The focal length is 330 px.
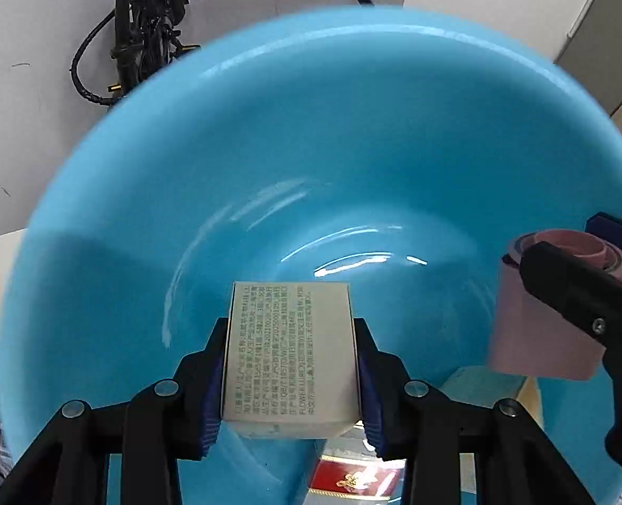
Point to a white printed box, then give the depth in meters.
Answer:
(291, 356), 0.095 meters

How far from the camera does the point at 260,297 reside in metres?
0.107

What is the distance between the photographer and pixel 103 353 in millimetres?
104

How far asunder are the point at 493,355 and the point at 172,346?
13.3cm

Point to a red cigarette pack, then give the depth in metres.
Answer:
(349, 488), 0.147 metres

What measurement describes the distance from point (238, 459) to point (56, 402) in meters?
0.121

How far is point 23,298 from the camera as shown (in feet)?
0.243

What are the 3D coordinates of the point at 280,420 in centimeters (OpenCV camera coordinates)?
(-0.8, 4.9, 8.5)

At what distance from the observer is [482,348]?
16.8cm

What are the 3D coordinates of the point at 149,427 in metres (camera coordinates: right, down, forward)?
(-0.033, 0.038, 0.055)

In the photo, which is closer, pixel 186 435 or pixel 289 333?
pixel 186 435

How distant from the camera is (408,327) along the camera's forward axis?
0.173 meters

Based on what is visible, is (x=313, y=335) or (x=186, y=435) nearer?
(x=186, y=435)

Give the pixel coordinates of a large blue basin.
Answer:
(344, 140)

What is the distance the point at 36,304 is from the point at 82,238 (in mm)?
29

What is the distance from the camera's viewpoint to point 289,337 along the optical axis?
0.099 m

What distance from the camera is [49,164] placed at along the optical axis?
0.709 meters

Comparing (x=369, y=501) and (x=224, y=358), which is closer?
(x=224, y=358)

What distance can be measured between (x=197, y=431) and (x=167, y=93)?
0.301ft

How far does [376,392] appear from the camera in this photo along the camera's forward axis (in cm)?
7.6
